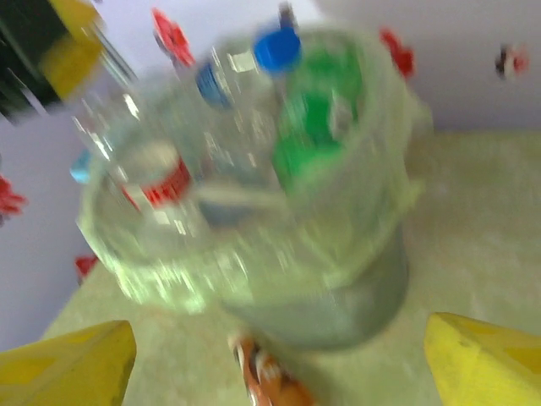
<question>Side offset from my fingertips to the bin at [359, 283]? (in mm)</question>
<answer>77 mm right</answer>
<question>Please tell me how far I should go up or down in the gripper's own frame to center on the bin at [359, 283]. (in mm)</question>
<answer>120 mm down</answer>
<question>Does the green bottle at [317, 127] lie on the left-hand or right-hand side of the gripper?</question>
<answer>right</answer>
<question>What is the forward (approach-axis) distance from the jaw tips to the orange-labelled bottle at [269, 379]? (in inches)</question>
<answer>6.9 in</answer>
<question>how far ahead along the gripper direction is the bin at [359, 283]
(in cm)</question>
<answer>17.2 cm</answer>
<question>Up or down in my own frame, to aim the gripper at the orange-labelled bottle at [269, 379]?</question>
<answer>down</answer>
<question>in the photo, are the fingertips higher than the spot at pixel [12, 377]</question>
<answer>yes</answer>
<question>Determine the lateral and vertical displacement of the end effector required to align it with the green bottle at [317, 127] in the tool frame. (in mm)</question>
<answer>28 mm right, 26 mm up</answer>
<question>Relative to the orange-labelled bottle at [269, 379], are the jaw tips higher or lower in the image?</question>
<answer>higher</answer>
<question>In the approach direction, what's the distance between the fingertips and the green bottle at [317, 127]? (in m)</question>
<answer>0.154 m</answer>
